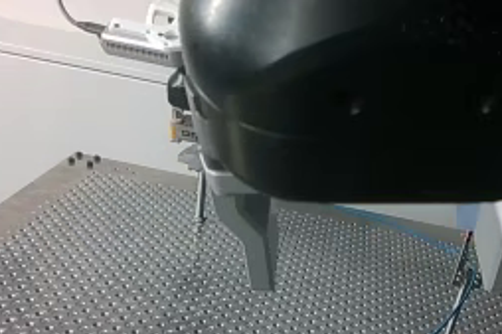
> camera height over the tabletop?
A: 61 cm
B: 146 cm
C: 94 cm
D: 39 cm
D: 39 cm
